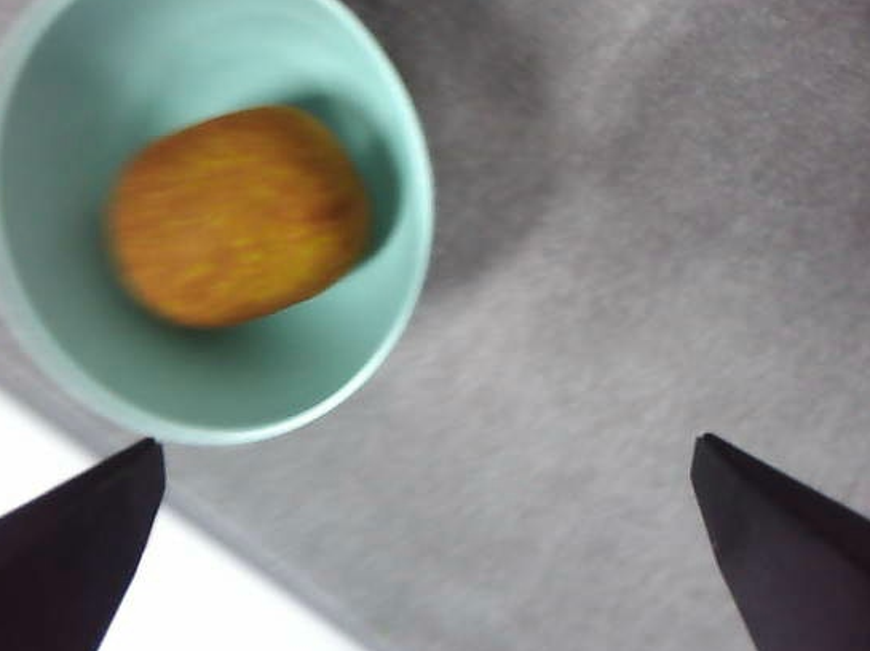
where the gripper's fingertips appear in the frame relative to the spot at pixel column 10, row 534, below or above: Above.
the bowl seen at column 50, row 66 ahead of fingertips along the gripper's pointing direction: 9.2 centimetres.
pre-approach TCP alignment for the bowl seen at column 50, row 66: Left by 9.9 centimetres, then up by 5.8 centimetres.
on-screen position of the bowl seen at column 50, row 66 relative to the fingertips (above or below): Above.
